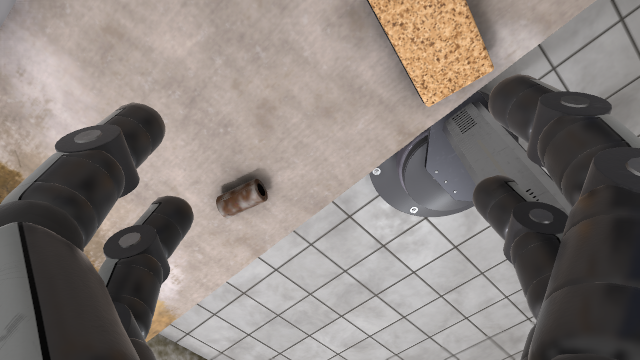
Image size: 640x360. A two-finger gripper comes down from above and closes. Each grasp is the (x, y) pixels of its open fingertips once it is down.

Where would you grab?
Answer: [[230, 177], [253, 208]]

